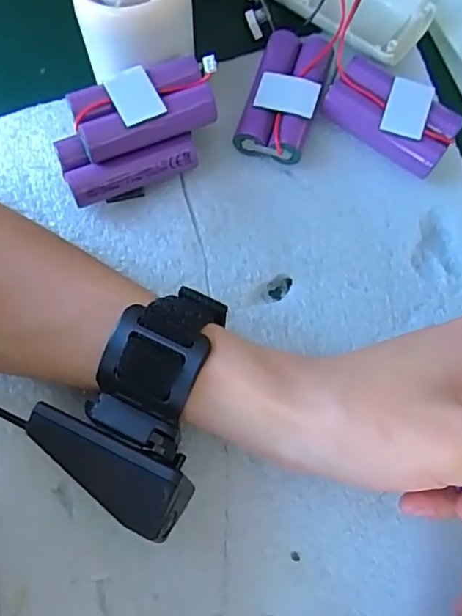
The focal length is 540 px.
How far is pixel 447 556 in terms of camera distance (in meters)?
0.232

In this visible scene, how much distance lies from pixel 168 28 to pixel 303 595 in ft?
0.865

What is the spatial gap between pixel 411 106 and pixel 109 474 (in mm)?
228

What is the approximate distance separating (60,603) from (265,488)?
101 millimetres

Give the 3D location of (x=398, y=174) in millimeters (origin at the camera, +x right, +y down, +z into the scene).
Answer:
(86, -68, 294)

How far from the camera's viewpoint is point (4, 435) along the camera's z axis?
0.242 metres

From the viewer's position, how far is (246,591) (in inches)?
8.81

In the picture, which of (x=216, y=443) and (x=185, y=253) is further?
(x=185, y=253)

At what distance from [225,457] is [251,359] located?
70mm

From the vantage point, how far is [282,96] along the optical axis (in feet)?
0.944

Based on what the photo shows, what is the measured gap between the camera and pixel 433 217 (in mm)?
290

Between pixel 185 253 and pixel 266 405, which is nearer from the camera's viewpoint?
pixel 266 405

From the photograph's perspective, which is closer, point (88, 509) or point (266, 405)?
point (266, 405)

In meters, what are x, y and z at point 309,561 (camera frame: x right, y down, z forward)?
(0.034, 0.111, 0.230)

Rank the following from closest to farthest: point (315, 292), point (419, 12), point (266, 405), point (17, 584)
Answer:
point (266, 405) → point (17, 584) → point (315, 292) → point (419, 12)

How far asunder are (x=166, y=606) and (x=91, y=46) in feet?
0.841

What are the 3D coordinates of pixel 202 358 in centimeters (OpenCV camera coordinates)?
(-1.1, 1.9, 19.5)

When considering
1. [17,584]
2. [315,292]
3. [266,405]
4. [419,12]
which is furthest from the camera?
[419,12]

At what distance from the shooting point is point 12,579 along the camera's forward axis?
0.221 meters

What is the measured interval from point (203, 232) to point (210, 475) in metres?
0.122

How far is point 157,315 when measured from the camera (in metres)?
0.197

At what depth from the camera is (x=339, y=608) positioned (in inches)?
8.79

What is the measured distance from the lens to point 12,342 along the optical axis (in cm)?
21.3
